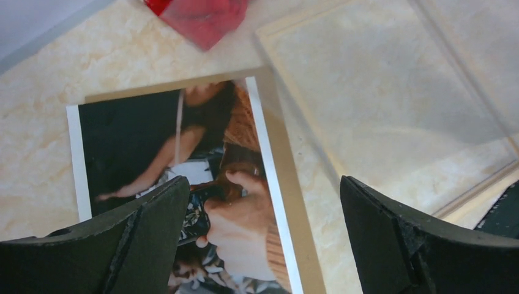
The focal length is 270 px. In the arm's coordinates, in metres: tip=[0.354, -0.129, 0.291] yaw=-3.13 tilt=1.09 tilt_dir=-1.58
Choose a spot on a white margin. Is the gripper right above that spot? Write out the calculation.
White margin: pixel (280, 212)
Going straight down, the gripper lands at: (253, 197)
Error right in the picture ≈ 0.042 m
Error up in the picture ≈ -0.023 m
Picture right, in the arm's axes = (cos(yaw), sin(yaw)) = (cos(-3.13), sin(-3.13)) = (-1.000, -0.012)
Picture up, in the arm's axes = (-sin(yaw), cos(yaw)) = (0.012, -1.000)
Move = error right × picture right + error up × picture up = 0.042 × (-1.000, -0.012) + (-0.023) × (0.012, -1.000) = (-0.042, 0.022) m
Target = tip + move = (0.354, -0.129) + (-0.042, 0.022) = (0.312, -0.107) m
Length of the move = √((-0.042)² + 0.022²) = 0.047 m
Lined up (within 0.02 m)? 0.047 ≥ 0.02, so no
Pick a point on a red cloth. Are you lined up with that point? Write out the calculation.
Red cloth: pixel (202, 19)
Going straight down, the gripper lands at: (253, 197)
Error right in the picture ≈ -0.087 m
Error up in the picture ≈ 0.279 m
Picture right, in the arm's axes = (cos(yaw), sin(yaw)) = (cos(-3.13), sin(-3.13)) = (-1.000, -0.012)
Picture up, in the arm's axes = (-sin(yaw), cos(yaw)) = (0.012, -1.000)
Move = error right × picture right + error up × picture up = -0.087 × (-1.000, -0.012) + 0.279 × (0.012, -1.000) = (0.090, -0.278) m
Target = tip + move = (0.354, -0.129) + (0.090, -0.278) = (0.444, -0.407) m
Length of the move = √(0.090² + (-0.278)²) = 0.292 m
Lined up (within 0.02 m)? 0.292 ≥ 0.02, so no
